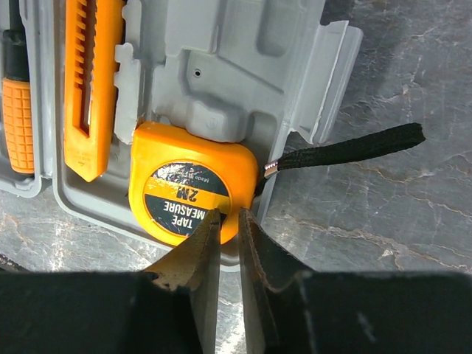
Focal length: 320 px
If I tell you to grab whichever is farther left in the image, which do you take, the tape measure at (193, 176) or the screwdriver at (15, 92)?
the screwdriver

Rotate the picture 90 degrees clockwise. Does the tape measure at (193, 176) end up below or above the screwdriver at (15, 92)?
below

